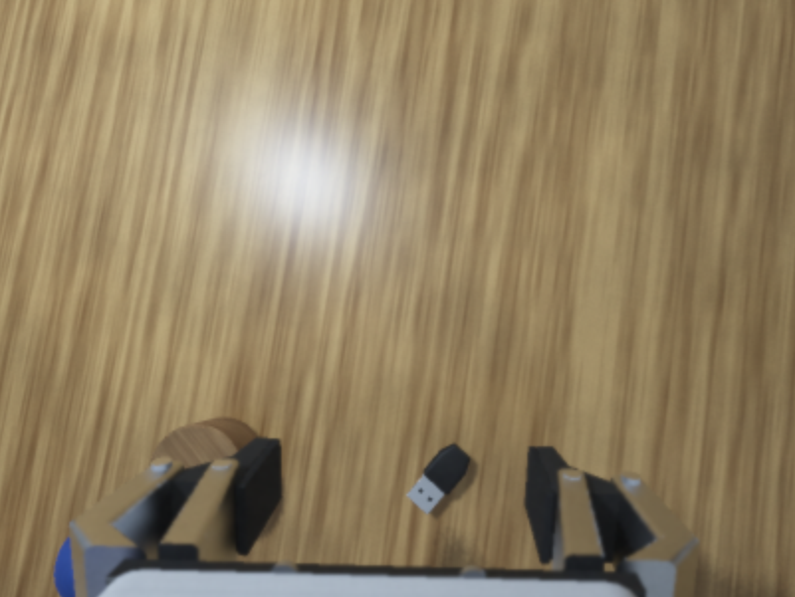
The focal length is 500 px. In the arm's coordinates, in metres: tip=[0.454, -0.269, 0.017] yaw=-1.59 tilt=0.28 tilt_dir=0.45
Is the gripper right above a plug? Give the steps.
Plug: pixel (439, 477)
Where the gripper would land: (437, 431)
Error right in the image ≈ 0.002 m
Error up in the image ≈ -0.018 m
Image right, in the arm's axes = (cos(yaw), sin(yaw)) = (cos(-1.59), sin(-1.59)) = (-0.019, -1.000)
Image up, in the arm's axes = (-sin(yaw), cos(yaw)) = (1.000, -0.019)
Move = error right * image right + error up * image up = 0.002 * (-0.019, -1.000) + (-0.018) * (1.000, -0.019) = (-0.018, -0.002) m
Goal = tip + move = (0.454, -0.269) + (-0.018, -0.002) = (0.436, -0.271) m
Length of the move = sqrt((-0.018)^2 + (-0.002)^2) = 0.018 m
Lined up (within 0.02 m)? 0.018 < 0.02, so yes
